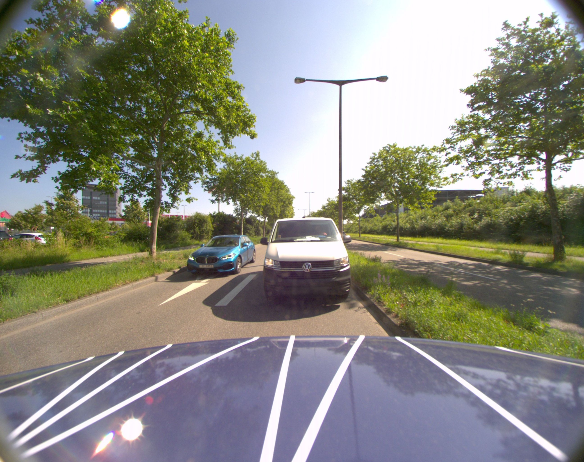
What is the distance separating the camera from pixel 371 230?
62.8 meters

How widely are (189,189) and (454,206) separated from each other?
40.9m

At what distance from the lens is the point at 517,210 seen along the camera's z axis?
21874 millimetres

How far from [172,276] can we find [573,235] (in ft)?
94.9

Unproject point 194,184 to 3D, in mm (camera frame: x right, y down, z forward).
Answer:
(-6115, -3002, 12655)

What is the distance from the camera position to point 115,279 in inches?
249

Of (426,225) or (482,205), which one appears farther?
(426,225)

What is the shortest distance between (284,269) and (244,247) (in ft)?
15.7

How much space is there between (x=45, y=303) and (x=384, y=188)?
26.5 meters

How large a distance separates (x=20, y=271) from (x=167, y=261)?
650 centimetres

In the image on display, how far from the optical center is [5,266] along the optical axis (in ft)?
29.7

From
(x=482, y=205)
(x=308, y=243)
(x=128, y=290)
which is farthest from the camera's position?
(x=482, y=205)

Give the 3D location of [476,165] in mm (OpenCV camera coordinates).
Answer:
(10503, -3865, 11735)

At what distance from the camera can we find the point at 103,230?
47.7ft

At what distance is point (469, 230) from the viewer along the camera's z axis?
26459 mm

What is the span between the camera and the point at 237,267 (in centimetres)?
746

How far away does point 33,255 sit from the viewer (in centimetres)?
1038

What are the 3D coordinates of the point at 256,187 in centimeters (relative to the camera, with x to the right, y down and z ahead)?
(-422, -520, 2334)

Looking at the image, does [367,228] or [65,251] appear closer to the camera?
[65,251]

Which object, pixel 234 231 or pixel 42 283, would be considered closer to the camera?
pixel 42 283

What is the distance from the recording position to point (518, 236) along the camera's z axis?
63.6 feet

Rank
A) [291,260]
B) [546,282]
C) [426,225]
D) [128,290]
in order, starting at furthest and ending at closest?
[426,225], [546,282], [128,290], [291,260]

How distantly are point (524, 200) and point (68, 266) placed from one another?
135ft
